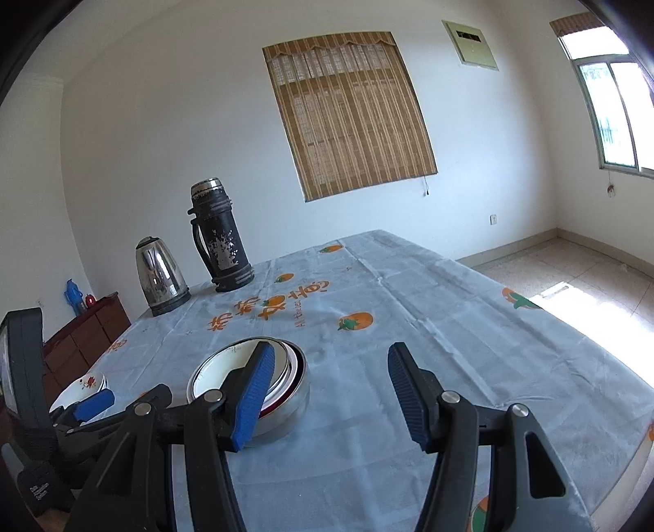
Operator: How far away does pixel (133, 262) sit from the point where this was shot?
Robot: approx. 1.86 meters
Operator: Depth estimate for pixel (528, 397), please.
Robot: approx. 0.16 meters
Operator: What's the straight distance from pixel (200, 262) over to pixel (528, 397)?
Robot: approx. 2.24 meters
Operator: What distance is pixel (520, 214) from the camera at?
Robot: approx. 2.11 meters
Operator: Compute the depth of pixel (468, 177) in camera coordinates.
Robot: approx. 1.95 meters
